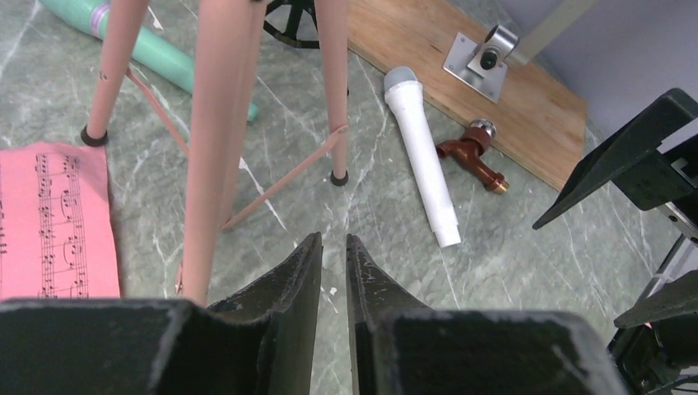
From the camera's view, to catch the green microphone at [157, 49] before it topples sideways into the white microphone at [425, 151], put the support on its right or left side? Right
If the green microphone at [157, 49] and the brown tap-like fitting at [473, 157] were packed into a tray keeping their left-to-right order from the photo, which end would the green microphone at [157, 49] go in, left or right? Left
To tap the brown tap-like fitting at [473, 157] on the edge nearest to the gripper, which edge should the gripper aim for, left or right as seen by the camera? Left
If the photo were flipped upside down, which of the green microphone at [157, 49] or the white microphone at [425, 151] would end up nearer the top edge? The white microphone
